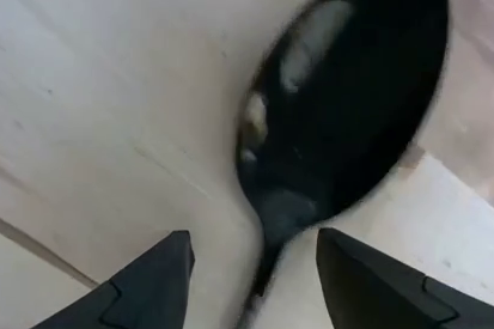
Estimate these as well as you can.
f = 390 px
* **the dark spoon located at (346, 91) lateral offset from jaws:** right by 19 millimeters
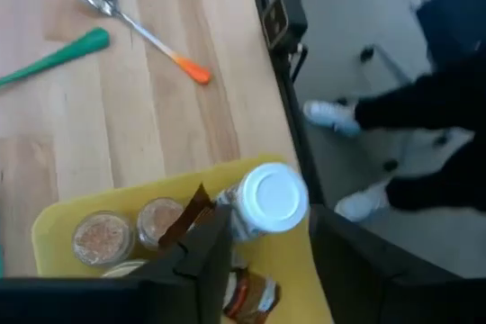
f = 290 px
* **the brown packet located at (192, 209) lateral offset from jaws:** left by 51 millimeters
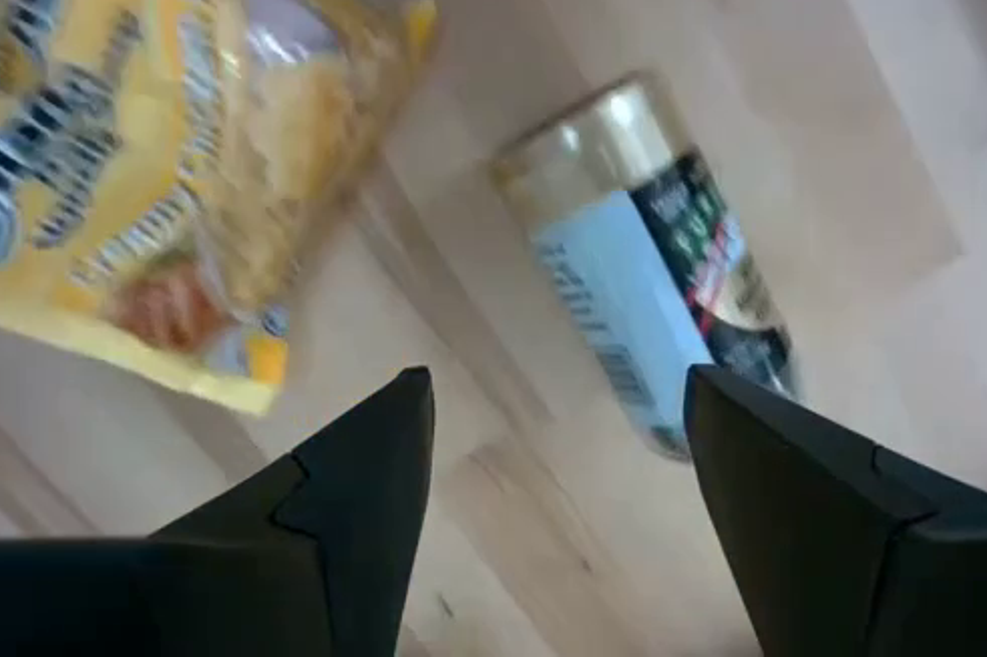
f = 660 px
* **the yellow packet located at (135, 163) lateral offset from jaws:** left by 107 millimeters
